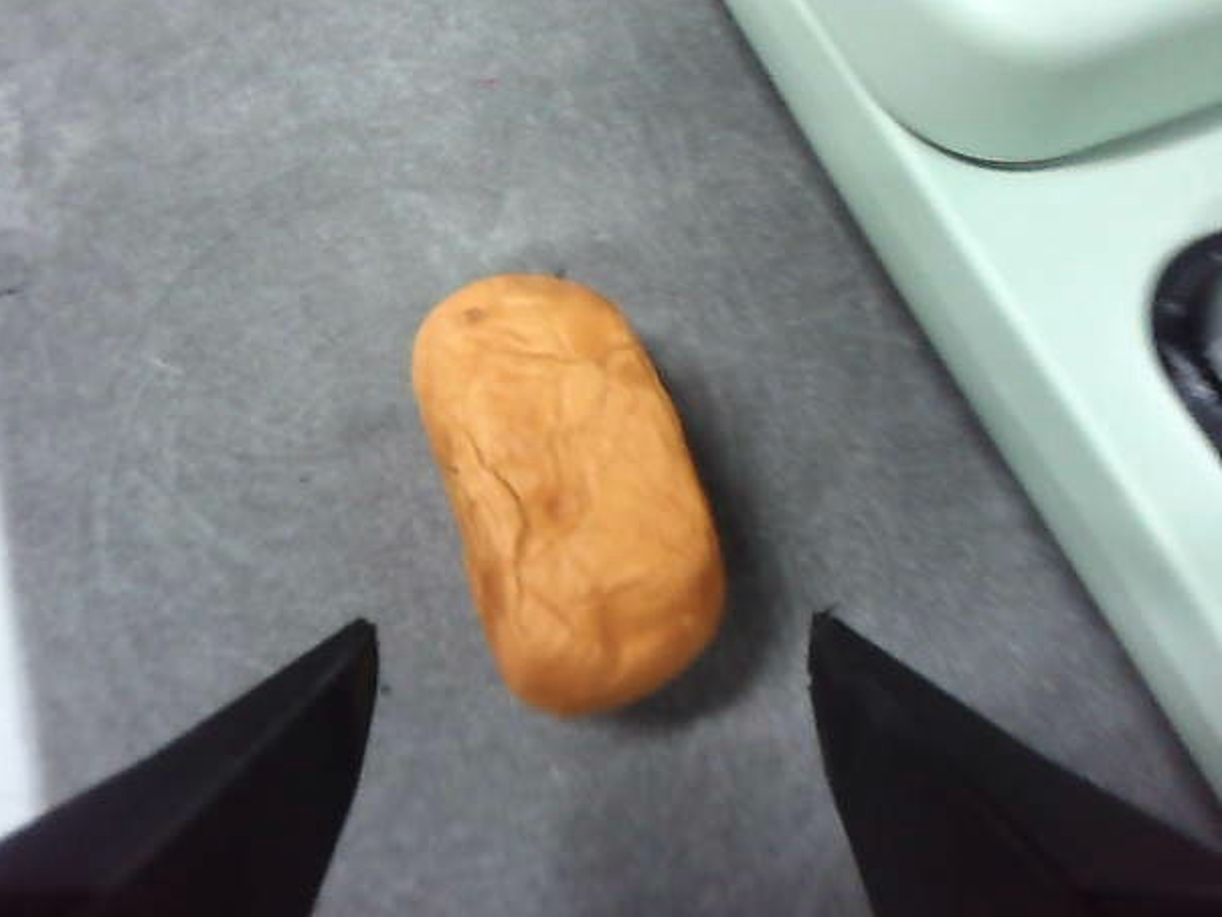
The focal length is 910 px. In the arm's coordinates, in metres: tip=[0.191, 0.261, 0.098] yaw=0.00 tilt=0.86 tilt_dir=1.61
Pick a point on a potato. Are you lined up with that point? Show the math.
Potato: at (589, 543)
Where the gripper would land if it went straight down: (603, 704)
Error right in the image ≈ -0.002 m
Error up in the image ≈ 0.025 m
Image right, in the arm's axes = (cos(yaw), sin(yaw)) = (cos(0.00), sin(0.00)) = (1.000, 0.000)
Image up, in the arm's axes = (-sin(yaw), cos(yaw)) = (0.000, 1.000)
Move = error right * image right + error up * image up = -0.002 * (1.000, 0.000) + 0.025 * (0.000, 1.000) = (-0.002, 0.025) m
Goal = tip + move = (0.191, 0.261) + (-0.002, 0.025) = (0.189, 0.286) m
Length of the move = sqrt((-0.002)^2 + 0.025^2) = 0.025 m
Lined up (within 0.02 m)? 0.025 >= 0.02, so no
